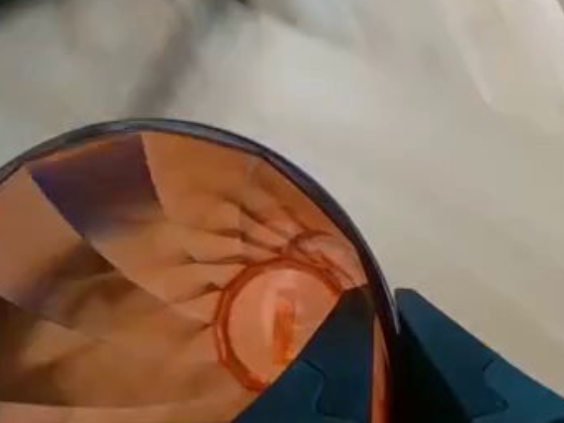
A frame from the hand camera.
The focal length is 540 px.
**Question:** Quick one: depth of the point at (x=173, y=269)?
**Answer:** 135 millimetres

**Question:** Which one is closer to the lens, the point at (x=428, y=136) or the point at (x=75, y=213), in this image?
**Answer:** The point at (x=75, y=213)

**Question:** Does the point at (x=88, y=209) appear deeper in the image than the point at (x=276, y=53)?
**Answer:** No

